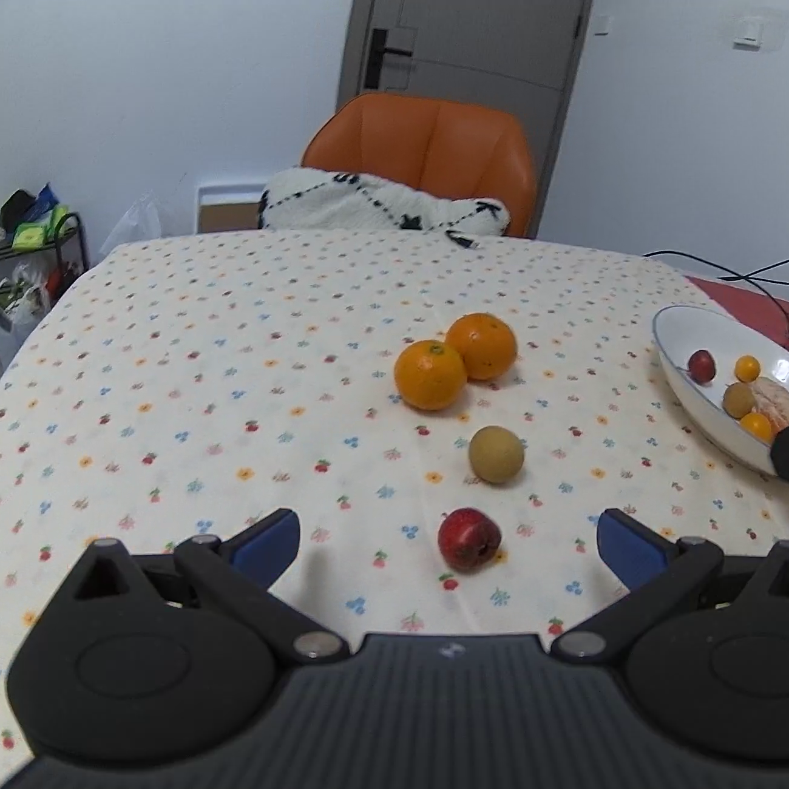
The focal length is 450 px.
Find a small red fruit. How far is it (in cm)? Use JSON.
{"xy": [470, 539], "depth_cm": 16.7}
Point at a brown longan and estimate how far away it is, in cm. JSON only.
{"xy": [496, 454], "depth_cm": 20.6}
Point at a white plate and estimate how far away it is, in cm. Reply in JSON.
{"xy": [678, 328], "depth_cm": 34.1}
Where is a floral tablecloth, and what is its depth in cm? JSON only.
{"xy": [183, 377], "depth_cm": 23.6}
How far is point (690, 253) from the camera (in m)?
1.085
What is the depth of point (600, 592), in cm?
17.6
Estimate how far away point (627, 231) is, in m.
1.322
